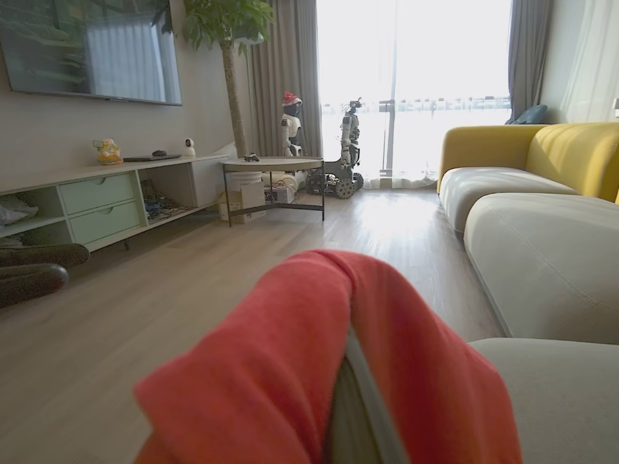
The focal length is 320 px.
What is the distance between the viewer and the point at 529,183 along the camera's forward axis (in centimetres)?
163.5

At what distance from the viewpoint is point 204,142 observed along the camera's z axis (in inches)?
113.33

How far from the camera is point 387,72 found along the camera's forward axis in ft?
11.724

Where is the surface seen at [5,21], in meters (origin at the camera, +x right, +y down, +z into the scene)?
(-1.417, -0.983, 1.403)

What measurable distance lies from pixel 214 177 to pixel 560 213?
81.74 inches

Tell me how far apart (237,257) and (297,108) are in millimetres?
2279

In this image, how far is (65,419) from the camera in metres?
0.768

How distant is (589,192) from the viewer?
60.16 inches

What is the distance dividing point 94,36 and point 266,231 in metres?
1.557

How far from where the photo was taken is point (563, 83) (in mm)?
2648

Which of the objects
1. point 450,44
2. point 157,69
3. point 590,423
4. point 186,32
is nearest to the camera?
point 590,423

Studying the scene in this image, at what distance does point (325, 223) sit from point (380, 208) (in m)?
0.644

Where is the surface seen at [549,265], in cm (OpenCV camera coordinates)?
(55.6, 7.9, 74.2)

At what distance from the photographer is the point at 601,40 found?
211.2cm

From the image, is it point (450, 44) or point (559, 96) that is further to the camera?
point (450, 44)

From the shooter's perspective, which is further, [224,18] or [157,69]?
[224,18]

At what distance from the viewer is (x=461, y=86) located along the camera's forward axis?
3412mm

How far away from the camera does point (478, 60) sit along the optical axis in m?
3.297

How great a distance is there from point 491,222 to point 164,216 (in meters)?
1.799

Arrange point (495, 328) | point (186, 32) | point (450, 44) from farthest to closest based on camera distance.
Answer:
1. point (450, 44)
2. point (186, 32)
3. point (495, 328)

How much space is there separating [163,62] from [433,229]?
229.0cm

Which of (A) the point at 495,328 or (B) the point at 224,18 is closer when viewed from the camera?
(A) the point at 495,328

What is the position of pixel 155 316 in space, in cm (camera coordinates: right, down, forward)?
(-59.3, 32.4, 122.3)
